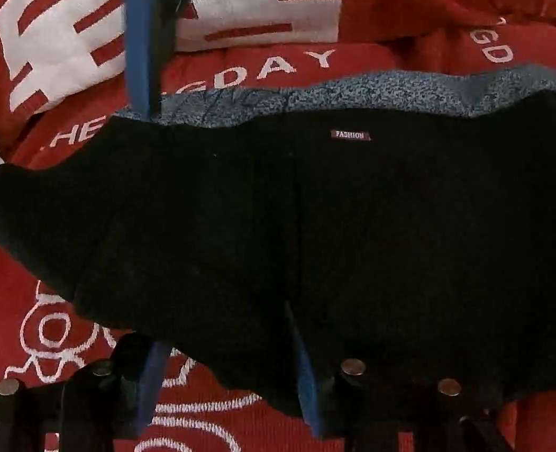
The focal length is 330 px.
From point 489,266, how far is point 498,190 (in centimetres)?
4.2

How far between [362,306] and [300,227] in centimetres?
4.3

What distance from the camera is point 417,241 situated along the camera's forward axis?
13.4 cm

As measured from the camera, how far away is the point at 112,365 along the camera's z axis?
7.5 cm

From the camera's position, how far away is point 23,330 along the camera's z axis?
6.88 inches

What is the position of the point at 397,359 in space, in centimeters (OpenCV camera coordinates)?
(5.0, 5.3, 11.8)

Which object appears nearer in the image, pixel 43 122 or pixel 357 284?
pixel 357 284

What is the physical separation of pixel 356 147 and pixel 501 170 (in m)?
0.083

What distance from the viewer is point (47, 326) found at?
17.2 cm

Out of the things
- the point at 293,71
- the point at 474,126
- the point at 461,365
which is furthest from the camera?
the point at 293,71

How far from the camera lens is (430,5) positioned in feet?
0.732

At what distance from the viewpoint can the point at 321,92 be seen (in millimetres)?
172

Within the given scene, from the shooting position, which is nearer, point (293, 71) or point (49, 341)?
point (49, 341)

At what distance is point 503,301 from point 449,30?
0.274 m

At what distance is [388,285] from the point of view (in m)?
0.128

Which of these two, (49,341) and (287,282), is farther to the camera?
(49,341)

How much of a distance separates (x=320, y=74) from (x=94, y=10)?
0.207 m

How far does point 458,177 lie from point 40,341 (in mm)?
271

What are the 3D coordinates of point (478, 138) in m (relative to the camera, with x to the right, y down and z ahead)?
(0.116, -0.048, 0.156)

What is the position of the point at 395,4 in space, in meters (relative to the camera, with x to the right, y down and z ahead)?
(0.113, -0.192, 0.227)

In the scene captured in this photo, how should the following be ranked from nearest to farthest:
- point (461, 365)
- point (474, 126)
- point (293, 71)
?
point (461, 365), point (474, 126), point (293, 71)

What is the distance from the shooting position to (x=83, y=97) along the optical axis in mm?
291

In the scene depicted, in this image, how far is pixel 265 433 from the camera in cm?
13.2
